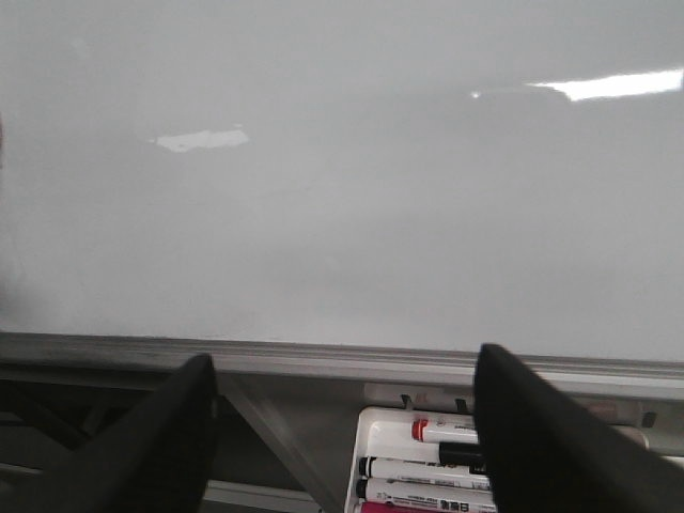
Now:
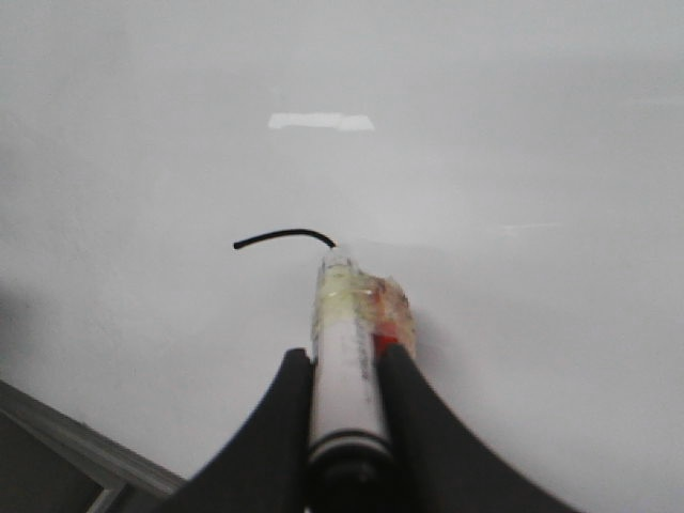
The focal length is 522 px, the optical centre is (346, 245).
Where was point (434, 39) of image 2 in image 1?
out of view
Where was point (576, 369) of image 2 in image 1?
[358, 117]
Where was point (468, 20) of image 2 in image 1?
out of view
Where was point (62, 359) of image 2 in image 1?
out of view
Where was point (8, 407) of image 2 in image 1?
out of view
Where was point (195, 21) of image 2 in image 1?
out of view
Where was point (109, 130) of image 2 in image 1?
out of view
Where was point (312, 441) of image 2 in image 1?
on the gripper
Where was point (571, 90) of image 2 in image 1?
out of view
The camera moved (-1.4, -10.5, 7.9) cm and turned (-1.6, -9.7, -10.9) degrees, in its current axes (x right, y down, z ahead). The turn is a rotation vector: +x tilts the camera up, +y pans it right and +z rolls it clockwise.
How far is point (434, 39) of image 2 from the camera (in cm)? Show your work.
Same point in image 1: out of view, so can't triangulate
Depth ≈ 17.6 cm
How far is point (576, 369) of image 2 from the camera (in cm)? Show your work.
Same point in image 1: (358, 117)
Lens distortion: small
With the camera's turn undone = (358, 117) rotated by (1.6, 9.7, 10.9) degrees = (474, 112)
Disparity in y = 112 − 369 = -257 px
Pixels from centre = 112 − 245 = -133 px
Depth = (focal length × move down − pixels from centre × move ahead) / disparity = (522 × (-10.5) − (-133) × 7.9) / (-257) = (-5481 − (-1050.7)) / (-257) = -4430.3 / (-257) = 17.2 cm
